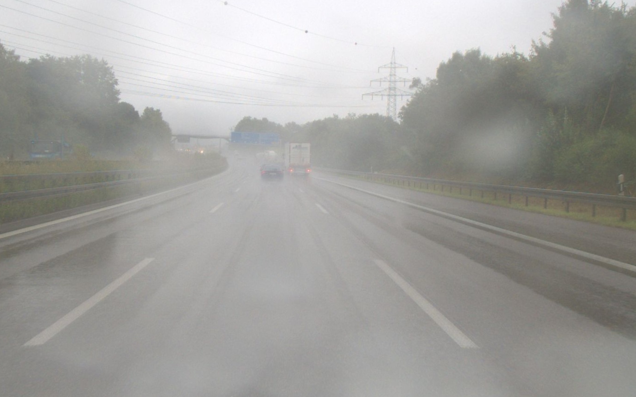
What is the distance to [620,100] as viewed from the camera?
40337mm

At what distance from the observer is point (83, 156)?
35316mm

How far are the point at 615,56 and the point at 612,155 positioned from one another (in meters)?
9.33

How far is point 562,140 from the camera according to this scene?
39.3 m

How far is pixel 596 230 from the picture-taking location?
825 inches

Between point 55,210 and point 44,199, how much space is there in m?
0.94

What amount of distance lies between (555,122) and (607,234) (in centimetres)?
1979

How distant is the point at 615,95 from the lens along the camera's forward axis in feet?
133

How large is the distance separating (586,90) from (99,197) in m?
28.2

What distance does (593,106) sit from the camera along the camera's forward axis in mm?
40958

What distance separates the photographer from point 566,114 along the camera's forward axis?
1557 inches

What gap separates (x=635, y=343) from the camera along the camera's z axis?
6.61 m

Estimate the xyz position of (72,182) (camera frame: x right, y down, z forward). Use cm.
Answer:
(-845, -51, 2555)

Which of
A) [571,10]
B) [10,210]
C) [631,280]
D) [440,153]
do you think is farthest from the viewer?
[440,153]

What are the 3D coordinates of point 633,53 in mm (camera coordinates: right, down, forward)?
(16212, -7123, 38569)

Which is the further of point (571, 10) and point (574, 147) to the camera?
point (571, 10)

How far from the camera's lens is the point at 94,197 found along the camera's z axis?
90.3ft

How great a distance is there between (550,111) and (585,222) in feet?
66.3

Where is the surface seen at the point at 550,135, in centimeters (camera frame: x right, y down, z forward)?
(1224, -317, 3961)

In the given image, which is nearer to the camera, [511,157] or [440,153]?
[511,157]

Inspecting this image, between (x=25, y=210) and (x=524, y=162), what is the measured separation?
31.1m

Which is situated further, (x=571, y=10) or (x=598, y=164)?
(x=571, y=10)

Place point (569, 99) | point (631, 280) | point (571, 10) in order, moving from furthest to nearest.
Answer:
point (571, 10), point (569, 99), point (631, 280)
